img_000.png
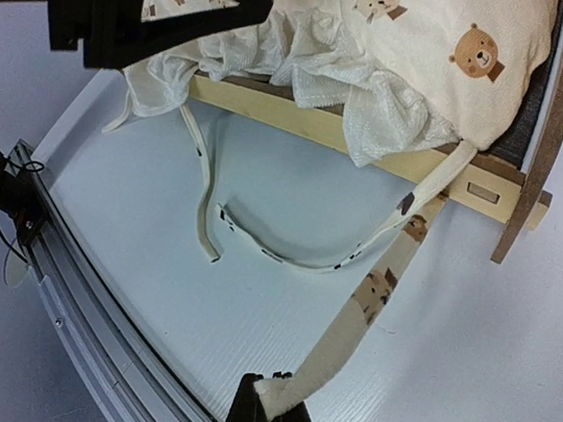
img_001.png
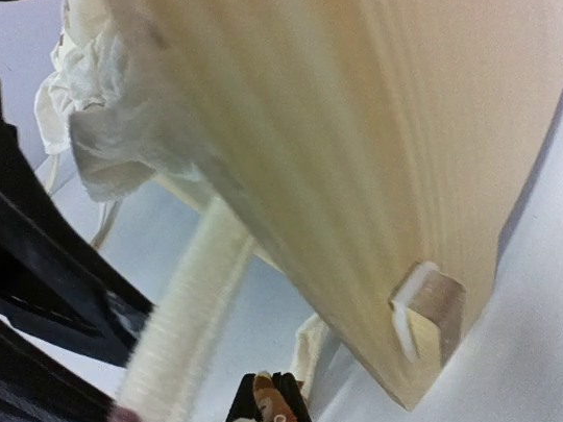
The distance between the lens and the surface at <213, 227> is 6 centimetres.
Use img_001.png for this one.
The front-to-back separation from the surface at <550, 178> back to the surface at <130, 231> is 13 centimetres.
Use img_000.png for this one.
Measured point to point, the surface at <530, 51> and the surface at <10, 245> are 69 centimetres apart.
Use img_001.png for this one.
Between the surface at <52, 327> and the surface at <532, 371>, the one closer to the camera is the surface at <52, 327>.
